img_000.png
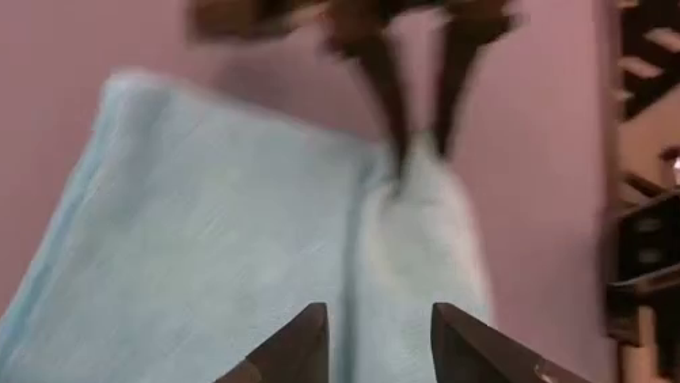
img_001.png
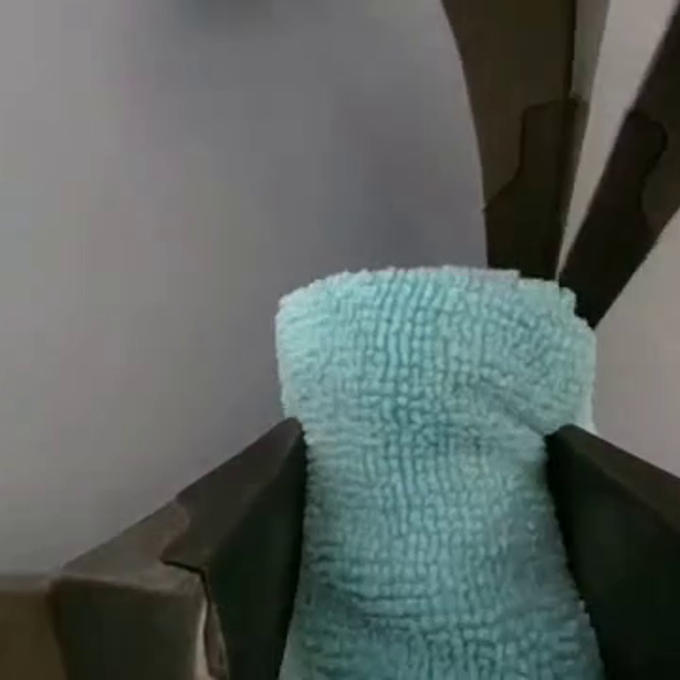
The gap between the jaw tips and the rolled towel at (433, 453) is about 0.020 m.
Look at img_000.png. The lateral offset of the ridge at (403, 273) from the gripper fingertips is 0.020 m right.
